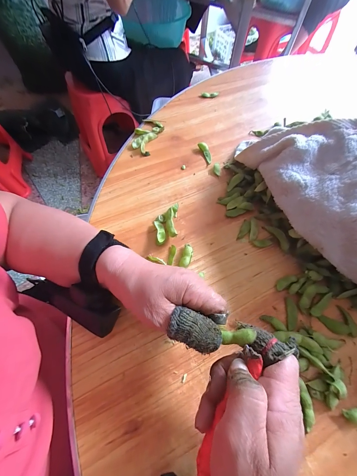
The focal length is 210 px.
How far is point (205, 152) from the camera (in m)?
0.38
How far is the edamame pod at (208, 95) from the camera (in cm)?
46.9
